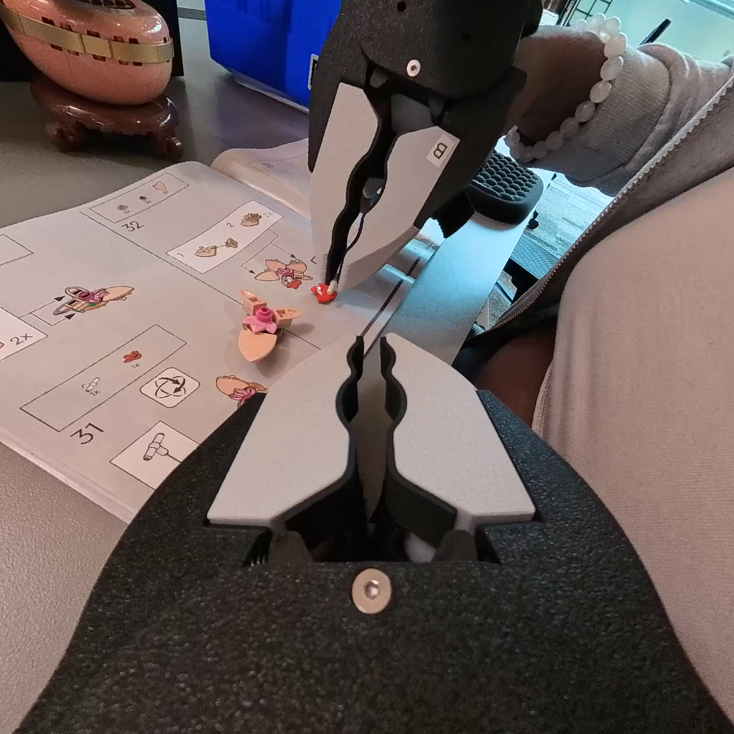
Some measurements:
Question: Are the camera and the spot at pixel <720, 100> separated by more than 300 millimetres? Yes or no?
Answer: no

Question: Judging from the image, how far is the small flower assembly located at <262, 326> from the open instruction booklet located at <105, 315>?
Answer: 68 millimetres

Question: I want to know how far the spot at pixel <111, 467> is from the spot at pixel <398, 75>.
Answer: 191 millimetres

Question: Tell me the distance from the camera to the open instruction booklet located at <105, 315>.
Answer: 149 millimetres

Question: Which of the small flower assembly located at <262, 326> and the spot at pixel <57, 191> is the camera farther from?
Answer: the spot at pixel <57, 191>

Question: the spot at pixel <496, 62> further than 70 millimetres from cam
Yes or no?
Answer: yes

